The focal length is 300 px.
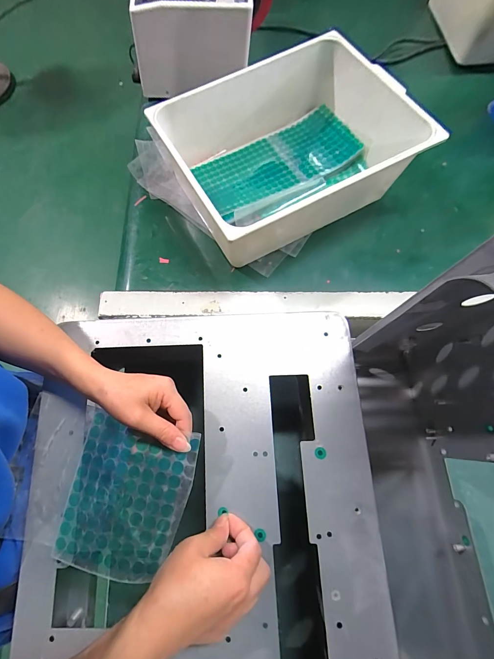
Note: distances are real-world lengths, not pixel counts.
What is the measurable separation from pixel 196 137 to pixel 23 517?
61.0 cm

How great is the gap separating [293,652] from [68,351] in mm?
453

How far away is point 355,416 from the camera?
32.9cm

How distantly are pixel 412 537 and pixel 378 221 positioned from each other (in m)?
0.500

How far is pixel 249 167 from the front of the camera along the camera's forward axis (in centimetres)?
58.4

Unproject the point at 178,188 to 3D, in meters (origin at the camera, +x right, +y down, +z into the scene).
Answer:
(-0.132, -0.259, 0.573)

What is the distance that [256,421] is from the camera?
0.313m

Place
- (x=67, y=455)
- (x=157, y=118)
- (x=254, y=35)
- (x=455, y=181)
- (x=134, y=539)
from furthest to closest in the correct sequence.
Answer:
(x=254, y=35) > (x=455, y=181) > (x=157, y=118) > (x=67, y=455) > (x=134, y=539)

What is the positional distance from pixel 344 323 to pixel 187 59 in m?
0.650

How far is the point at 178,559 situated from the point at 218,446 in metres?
0.107

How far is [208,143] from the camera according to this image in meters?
0.571

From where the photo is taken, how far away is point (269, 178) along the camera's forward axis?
22.85 inches

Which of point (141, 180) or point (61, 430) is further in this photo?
point (141, 180)

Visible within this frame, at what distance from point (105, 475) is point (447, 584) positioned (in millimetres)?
435

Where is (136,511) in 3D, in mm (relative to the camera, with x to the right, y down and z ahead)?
(-103, 169, 254)

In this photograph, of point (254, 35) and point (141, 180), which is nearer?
point (141, 180)

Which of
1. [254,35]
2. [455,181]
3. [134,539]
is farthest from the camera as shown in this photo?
[254,35]

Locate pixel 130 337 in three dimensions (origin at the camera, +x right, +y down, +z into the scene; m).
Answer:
(-0.137, 0.011, 0.334)

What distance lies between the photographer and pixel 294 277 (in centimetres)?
52.9

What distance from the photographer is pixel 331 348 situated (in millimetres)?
350

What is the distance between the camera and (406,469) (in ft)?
1.443

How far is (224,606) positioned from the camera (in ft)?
0.666
